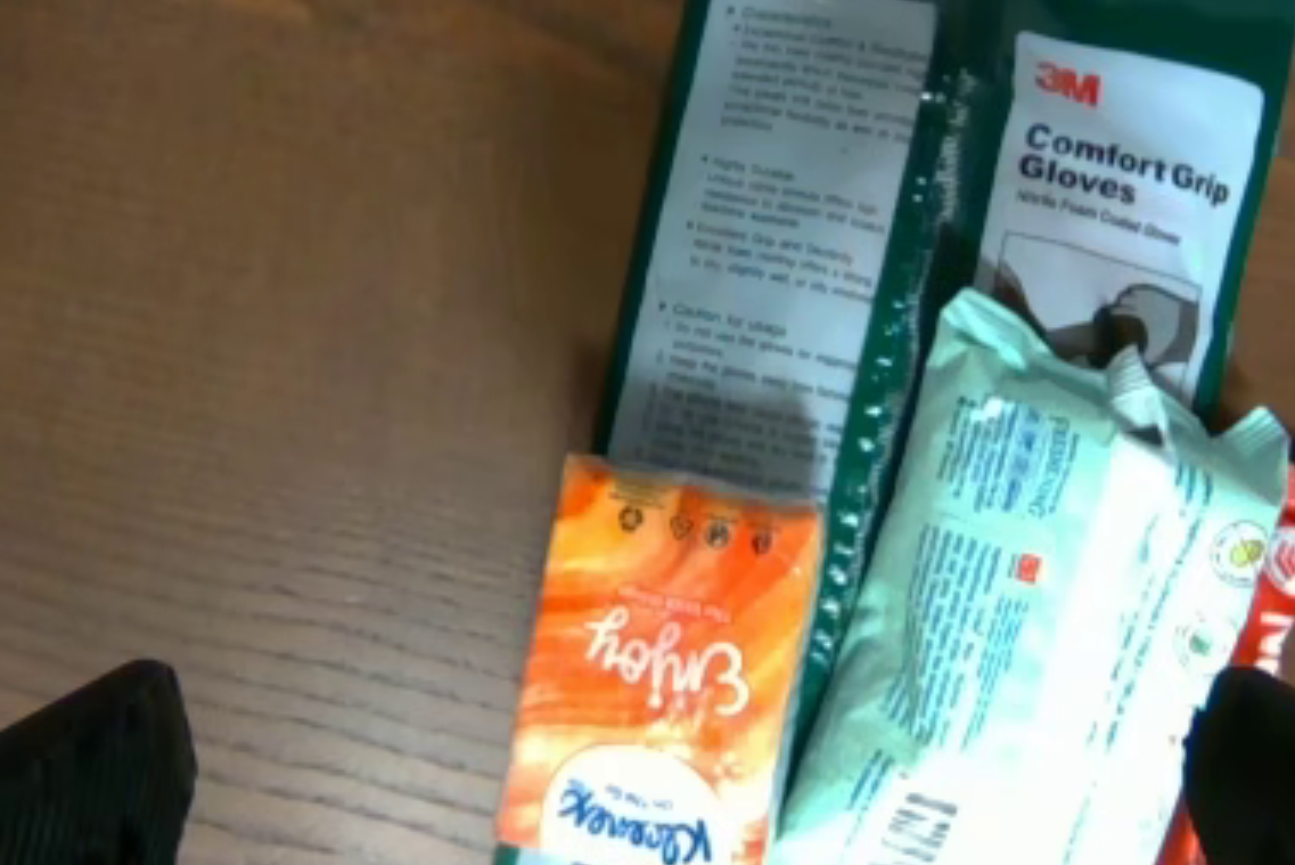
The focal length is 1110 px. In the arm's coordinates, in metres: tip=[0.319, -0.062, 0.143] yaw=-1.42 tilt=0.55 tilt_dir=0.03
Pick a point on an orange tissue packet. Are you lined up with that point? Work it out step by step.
Orange tissue packet: at (678, 603)
Where the gripper would land: (633, 573)
Gap right in the image ~ 0.008 m
Gap up in the image ~ -0.005 m
Image right, in the arm's axes = (cos(yaw), sin(yaw)) = (cos(-1.42), sin(-1.42)) = (0.150, -0.989)
Image up, in the arm's axes = (-sin(yaw), cos(yaw)) = (0.989, 0.150)
Move = gap right * image right + gap up * image up = 0.008 * (0.150, -0.989) + (-0.005) * (0.989, 0.150) = (-0.004, -0.009) m
New position = tip + move = (0.319, -0.062) + (-0.004, -0.009) = (0.315, -0.071) m
Length of the move = sqrt((-0.004)**2 + (-0.009)**2) = 0.010 m
Lined up (within 0.02 m)? 0.010 < 0.02, so yes
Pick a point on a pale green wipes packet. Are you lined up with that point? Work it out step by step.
Pale green wipes packet: at (1078, 521)
Where the gripper would land: (633, 573)
Gap right in the image ~ 0.086 m
Gap up in the image ~ 0.009 m
Image right, in the arm's axes = (cos(yaw), sin(yaw)) = (cos(-1.42), sin(-1.42)) = (0.150, -0.989)
Image up, in the arm's axes = (-sin(yaw), cos(yaw)) = (0.989, 0.150)
Move = gap right * image right + gap up * image up = 0.086 * (0.150, -0.989) + 0.009 * (0.989, 0.150) = (0.022, -0.084) m
New position = tip + move = (0.319, -0.062) + (0.022, -0.084) = (0.341, -0.146) m
Length of the move = sqrt(0.022**2 + (-0.084)**2) = 0.087 m
Lined up (within 0.02 m)? 0.087 >= 0.02, so no
